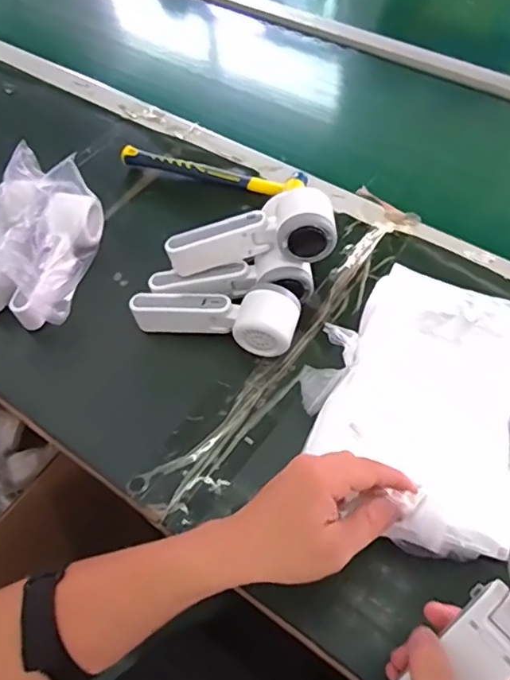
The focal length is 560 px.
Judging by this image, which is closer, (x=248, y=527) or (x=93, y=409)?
(x=248, y=527)

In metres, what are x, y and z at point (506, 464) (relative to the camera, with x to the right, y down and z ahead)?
(0.208, 0.103, 0.457)

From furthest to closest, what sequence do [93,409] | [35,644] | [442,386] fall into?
[93,409] > [442,386] > [35,644]

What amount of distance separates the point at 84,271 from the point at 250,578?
1.351ft

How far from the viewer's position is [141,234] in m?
0.692

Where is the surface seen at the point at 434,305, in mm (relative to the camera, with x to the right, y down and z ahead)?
(169, -33, 519)

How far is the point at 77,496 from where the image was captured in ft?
2.244

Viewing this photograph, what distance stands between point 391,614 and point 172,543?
186 mm

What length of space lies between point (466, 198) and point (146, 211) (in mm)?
409

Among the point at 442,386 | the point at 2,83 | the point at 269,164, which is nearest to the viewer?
the point at 442,386

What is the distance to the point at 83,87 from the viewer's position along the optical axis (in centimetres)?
83.8

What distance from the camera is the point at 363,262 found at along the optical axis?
0.623 meters

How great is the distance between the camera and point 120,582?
1.237ft

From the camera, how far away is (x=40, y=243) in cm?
59.9

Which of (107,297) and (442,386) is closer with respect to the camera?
(442,386)

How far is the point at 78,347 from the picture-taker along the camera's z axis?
2.125ft

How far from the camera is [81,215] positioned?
2.076 ft

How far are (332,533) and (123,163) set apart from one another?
0.560m

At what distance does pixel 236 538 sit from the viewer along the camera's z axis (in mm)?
381

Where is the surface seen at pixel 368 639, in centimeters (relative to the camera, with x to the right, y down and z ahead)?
(8.8, 23.0, 43.1)

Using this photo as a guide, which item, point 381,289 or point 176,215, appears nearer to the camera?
point 381,289

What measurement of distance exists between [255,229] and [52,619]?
369mm

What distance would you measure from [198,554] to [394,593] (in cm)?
17.1
